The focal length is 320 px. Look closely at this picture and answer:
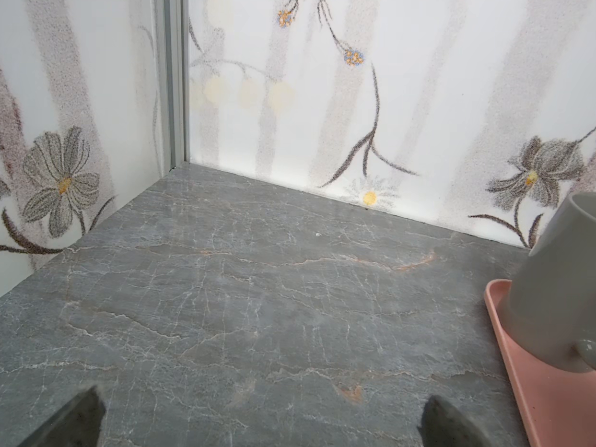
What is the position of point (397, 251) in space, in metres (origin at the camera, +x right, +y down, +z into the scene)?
(0.111, 0.030, 0.386)

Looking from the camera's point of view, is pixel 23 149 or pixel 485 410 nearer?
pixel 485 410

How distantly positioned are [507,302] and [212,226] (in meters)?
0.294

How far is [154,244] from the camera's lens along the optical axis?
31.7cm

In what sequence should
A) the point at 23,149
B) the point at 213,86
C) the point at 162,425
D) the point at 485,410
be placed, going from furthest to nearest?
the point at 213,86
the point at 23,149
the point at 485,410
the point at 162,425

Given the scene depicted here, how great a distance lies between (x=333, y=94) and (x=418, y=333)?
0.998 ft

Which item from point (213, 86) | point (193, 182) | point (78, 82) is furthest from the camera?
point (213, 86)

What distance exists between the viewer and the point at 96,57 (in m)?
0.330

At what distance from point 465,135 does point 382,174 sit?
111 mm

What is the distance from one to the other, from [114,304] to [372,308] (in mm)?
225

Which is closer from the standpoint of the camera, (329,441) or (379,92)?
(329,441)

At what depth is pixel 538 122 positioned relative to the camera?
428 mm

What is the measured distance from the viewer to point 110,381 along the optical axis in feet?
0.655

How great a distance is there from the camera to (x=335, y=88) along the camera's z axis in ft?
1.460

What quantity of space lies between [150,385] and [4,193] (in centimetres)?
21.8

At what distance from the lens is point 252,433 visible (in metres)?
0.195

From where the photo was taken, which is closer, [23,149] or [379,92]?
[23,149]

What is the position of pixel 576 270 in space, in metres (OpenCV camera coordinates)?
(0.197, 0.032, 0.255)

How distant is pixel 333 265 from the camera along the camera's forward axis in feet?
1.130

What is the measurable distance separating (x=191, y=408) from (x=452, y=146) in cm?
42.6

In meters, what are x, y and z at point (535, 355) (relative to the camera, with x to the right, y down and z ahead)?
(0.192, 0.102, 0.288)

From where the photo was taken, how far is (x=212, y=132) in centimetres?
50.0

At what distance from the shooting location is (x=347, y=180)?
498 mm
